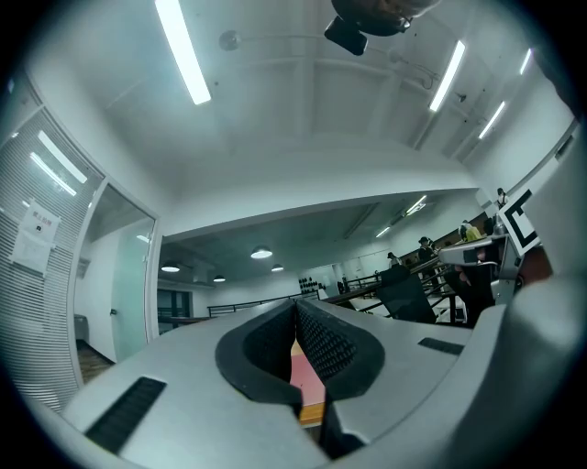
How much more distant than the spot at (x=310, y=114) is the spot at (x=410, y=144)?
about 2 ft
As seen in the photo, which lies farther from the camera: the spot at (x=394, y=230) or the spot at (x=193, y=137)?
the spot at (x=394, y=230)
What distance is the spot at (x=315, y=203) from the camera at?
about 6 ft
